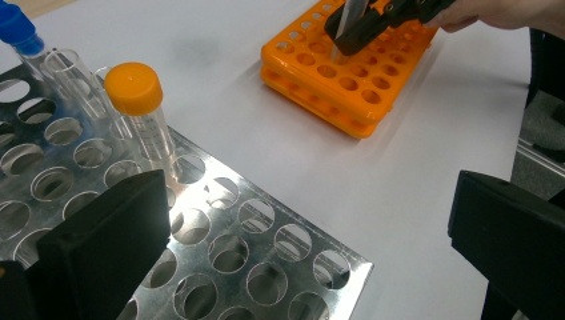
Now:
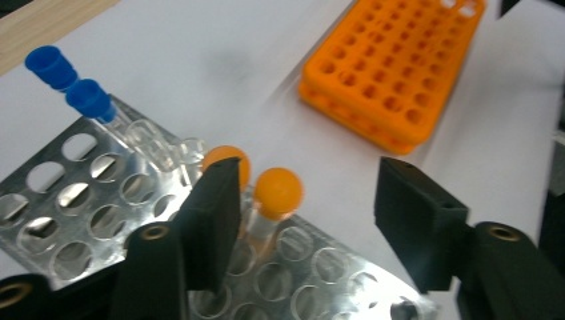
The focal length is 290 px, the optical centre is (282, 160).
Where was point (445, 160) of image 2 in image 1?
[408, 149]
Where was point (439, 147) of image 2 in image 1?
[402, 136]
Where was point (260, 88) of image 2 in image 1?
[225, 73]
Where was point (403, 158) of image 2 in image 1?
[364, 144]
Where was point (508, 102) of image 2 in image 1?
[473, 100]
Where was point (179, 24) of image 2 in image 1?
[152, 14]
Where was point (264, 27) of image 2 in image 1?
[236, 21]
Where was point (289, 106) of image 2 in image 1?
[253, 90]
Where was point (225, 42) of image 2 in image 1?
[196, 31]
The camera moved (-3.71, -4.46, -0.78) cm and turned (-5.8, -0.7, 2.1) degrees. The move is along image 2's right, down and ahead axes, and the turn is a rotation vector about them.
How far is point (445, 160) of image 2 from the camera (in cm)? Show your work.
Match in image 1: (408, 149)
Lens distortion: small
Corrected for the turn = (408, 149) rotated by (5.8, 0.7, -2.1) degrees = (412, 114)
Shift in y = 114 − 160 = -46 px
Pixels from centre = 114 − 160 = -46 px
Depth = (focal length × move down − pixels from centre × move ahead) / shift = (290 × (-4.46) − (-46) × (-0.78)) / (-46) = (-1293.4 − 35.88) / (-46) = -1329.28 / (-46) = 28.9 cm
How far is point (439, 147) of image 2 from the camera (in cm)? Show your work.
Match in image 1: (402, 136)
Lens distortion: small
Corrected for the turn = (402, 136) rotated by (5.8, 0.7, -2.1) degrees = (406, 101)
Shift in y = 101 − 147 = -46 px
Pixels from centre = 101 − 160 = -59 px
Depth = (focal length × move down − pixels from centre × move ahead) / shift = (290 × (-4.46) − (-59) × (-0.78)) / (-46) = (-1293.4 − 46.02) / (-46) = -1339.42 / (-46) = 29.1 cm
